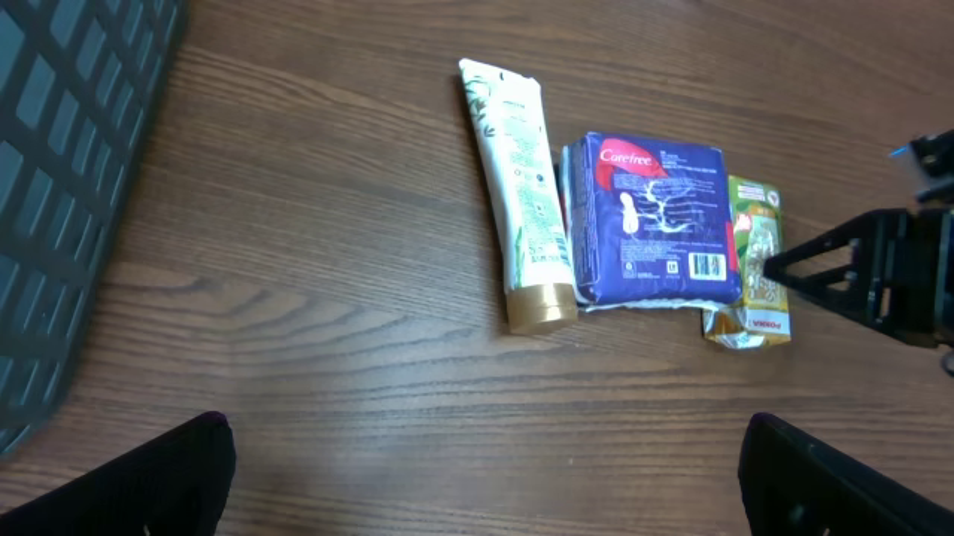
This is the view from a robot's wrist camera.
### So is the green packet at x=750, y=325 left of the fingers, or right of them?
Should be right.

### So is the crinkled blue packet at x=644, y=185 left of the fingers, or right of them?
Should be right.

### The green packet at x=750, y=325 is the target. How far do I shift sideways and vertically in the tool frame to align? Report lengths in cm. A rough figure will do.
Go 21 cm right and 13 cm down.

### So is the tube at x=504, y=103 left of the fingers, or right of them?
Should be right.

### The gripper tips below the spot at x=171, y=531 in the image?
No.

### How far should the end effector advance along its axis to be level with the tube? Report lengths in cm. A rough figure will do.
Roughly 31 cm ahead of the tips.

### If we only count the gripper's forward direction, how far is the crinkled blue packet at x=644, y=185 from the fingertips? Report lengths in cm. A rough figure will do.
The crinkled blue packet at x=644, y=185: 27 cm.

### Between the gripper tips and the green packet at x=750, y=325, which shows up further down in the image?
In the image, the gripper tips appear further down.

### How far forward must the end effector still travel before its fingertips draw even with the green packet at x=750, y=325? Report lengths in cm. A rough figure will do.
Roughly 24 cm ahead of the tips.

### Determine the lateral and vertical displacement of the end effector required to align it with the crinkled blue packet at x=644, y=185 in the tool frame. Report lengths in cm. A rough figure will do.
Shift 12 cm right and 3 cm down.

